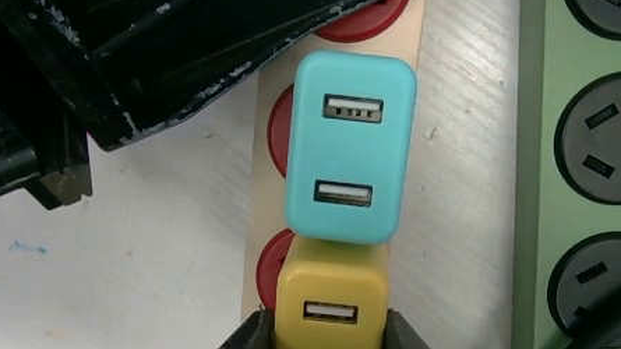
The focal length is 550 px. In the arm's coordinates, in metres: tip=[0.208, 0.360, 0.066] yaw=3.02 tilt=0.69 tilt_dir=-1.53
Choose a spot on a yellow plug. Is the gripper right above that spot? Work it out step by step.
Yellow plug: at (331, 284)
Going straight down, the gripper lands at: (327, 324)
Gap right in the picture ≈ 0.005 m
Gap up in the picture ≈ 0.017 m
Picture right, in the arm's axes = (cos(yaw), sin(yaw)) = (cos(3.02), sin(3.02)) = (-0.993, 0.121)
Picture up, in the arm's axes = (-sin(yaw), cos(yaw)) = (-0.121, -0.993)
Move = gap right × picture right + gap up × picture up = 0.005 × (-0.993, 0.121) + 0.017 × (-0.121, -0.993) = (-0.007, -0.016) m
Goal = tip + move = (0.208, 0.360) + (-0.007, -0.016) = (0.201, 0.344) m
Length of the move = √((-0.007)² + (-0.016)²) = 0.017 m
Lined up (within 0.02 m)? 0.017 < 0.02, so yes
